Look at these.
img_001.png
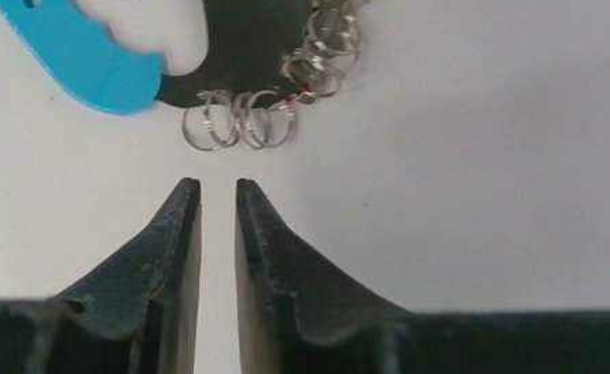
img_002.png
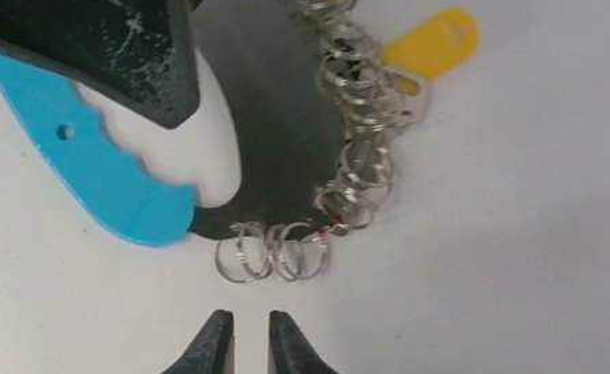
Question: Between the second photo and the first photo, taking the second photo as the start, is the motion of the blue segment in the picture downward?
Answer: no

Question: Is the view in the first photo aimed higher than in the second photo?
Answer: no

